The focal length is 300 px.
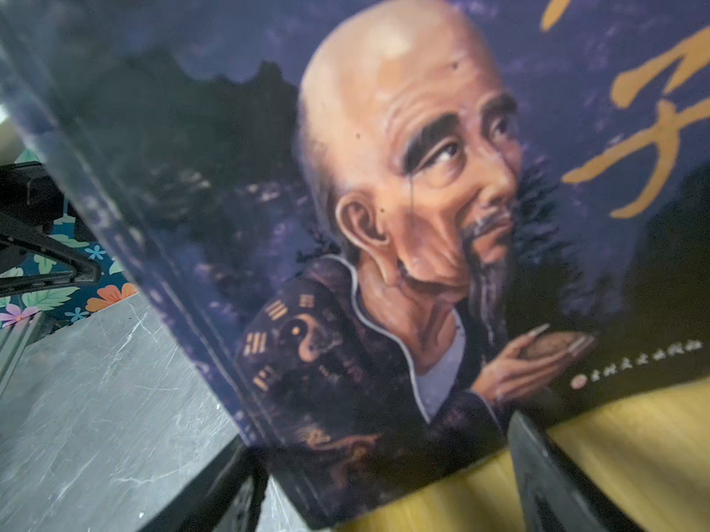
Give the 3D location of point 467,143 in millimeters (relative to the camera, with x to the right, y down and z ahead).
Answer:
(23, -23, 57)

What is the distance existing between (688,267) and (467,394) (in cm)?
6.8

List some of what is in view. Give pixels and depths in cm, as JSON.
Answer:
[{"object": "outermost dark book", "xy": [403, 231], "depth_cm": 6.4}]

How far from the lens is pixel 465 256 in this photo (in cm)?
6.7

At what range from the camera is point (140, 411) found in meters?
0.416

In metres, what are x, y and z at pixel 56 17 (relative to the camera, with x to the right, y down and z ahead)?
(-0.046, -0.036, 0.051)

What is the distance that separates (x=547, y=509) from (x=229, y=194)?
0.104m

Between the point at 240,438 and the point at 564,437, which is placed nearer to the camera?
the point at 240,438

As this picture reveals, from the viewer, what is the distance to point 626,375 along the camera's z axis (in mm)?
94

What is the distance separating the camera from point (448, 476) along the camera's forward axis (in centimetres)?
10.6

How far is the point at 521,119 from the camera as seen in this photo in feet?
0.183

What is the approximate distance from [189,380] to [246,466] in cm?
40.4

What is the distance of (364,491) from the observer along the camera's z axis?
97 millimetres

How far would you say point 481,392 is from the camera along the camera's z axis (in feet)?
0.296

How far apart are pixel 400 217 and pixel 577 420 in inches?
4.33

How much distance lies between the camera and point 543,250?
0.222ft

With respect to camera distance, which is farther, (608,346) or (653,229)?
(608,346)

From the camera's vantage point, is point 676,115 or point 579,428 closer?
point 676,115
